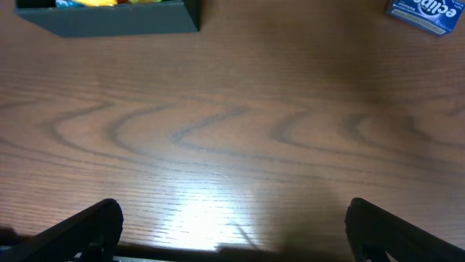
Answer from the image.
### depth of the blue packet seen at 433,14
Report lengths in cm.
about 28.3 cm

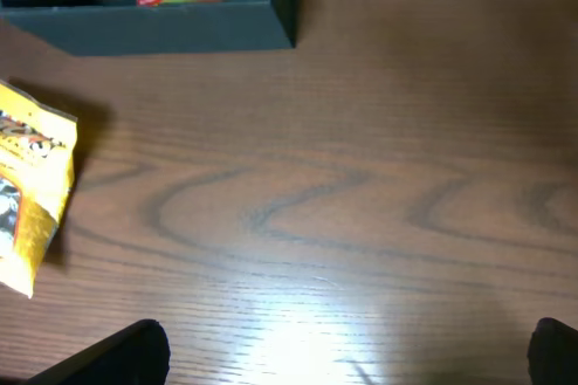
### depth of the yellow packet
Report lengths in cm.
about 30.9 cm

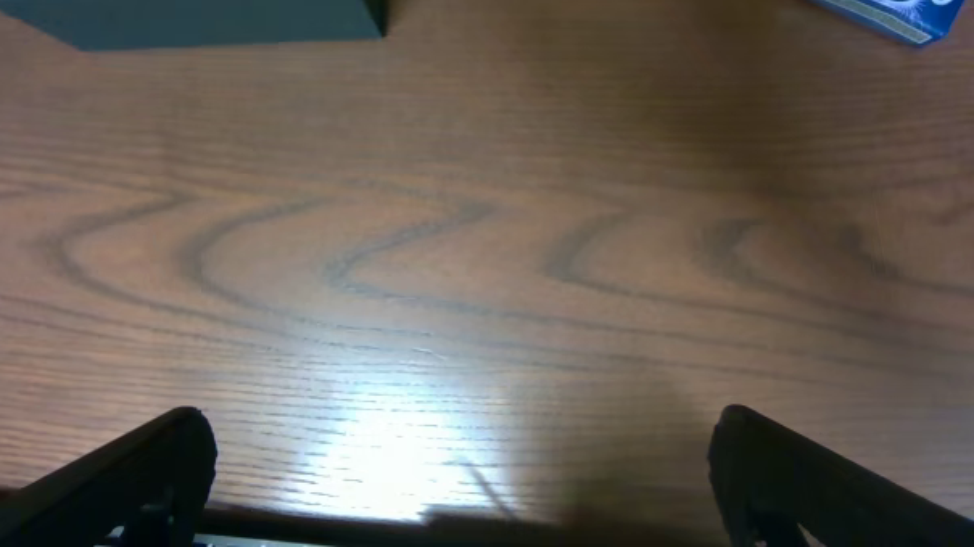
### depth of the blue packet seen at 903,0
Report lengths in cm.
about 28.3 cm

